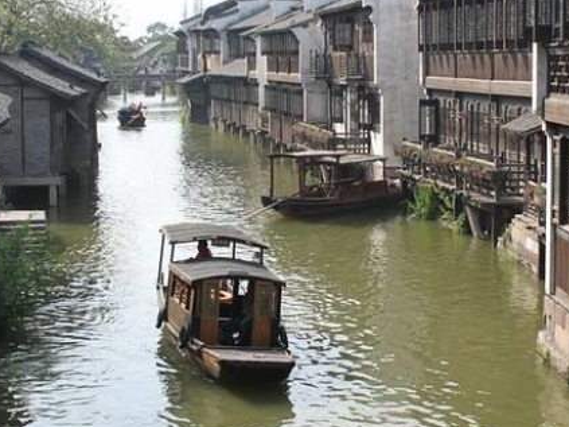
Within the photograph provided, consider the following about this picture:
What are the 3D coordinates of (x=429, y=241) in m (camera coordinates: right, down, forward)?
(4.10, 0.80, 35.78)

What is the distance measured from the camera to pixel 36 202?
145 ft

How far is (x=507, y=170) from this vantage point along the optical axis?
111 ft

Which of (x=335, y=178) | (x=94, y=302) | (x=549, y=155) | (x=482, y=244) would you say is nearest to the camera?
(x=549, y=155)

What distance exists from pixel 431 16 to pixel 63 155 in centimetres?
1634

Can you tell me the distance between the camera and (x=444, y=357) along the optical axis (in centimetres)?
2296

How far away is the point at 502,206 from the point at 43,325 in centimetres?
1336

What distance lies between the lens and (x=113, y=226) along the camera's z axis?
39.5m

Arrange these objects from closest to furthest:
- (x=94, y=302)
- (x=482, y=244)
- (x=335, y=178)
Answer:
(x=94, y=302), (x=482, y=244), (x=335, y=178)

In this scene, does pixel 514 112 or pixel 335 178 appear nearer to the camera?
pixel 514 112

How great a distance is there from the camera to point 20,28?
6151 cm

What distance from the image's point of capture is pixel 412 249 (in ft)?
113

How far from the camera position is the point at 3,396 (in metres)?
20.8

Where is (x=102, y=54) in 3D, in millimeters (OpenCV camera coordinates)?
(-9834, -8600, 68819)

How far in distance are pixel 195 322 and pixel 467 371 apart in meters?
4.76

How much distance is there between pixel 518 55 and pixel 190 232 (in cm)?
1250

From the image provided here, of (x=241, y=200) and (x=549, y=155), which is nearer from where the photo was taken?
(x=549, y=155)

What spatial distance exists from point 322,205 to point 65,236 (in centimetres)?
818

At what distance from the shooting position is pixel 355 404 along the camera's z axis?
66.5 ft

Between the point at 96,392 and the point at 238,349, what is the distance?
2461 mm

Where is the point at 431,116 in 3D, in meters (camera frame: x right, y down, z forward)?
(4.82, -3.18, 41.63)

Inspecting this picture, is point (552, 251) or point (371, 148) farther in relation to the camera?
point (371, 148)

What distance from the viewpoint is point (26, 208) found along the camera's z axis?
142 ft
